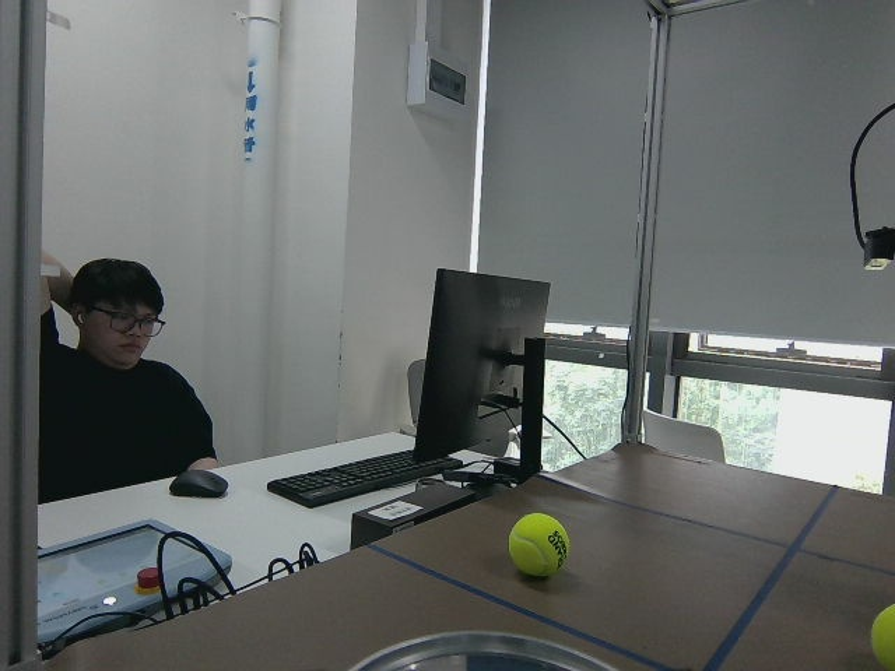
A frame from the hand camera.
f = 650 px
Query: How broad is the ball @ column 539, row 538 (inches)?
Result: 2.6 in
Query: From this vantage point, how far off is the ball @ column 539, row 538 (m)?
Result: 0.710 m
